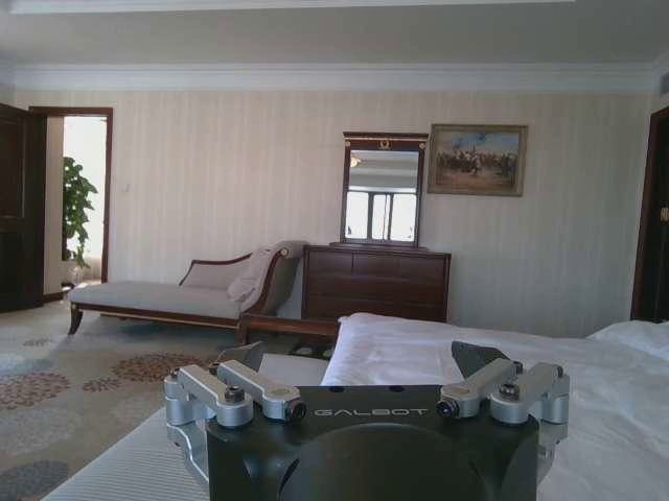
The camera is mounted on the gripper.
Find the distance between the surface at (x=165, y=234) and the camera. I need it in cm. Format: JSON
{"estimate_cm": 400.9}
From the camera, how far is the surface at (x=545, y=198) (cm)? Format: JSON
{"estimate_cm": 350.0}
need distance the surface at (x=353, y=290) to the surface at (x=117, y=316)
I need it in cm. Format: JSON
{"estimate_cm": 236.3}
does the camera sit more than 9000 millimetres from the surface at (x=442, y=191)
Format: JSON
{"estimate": false}
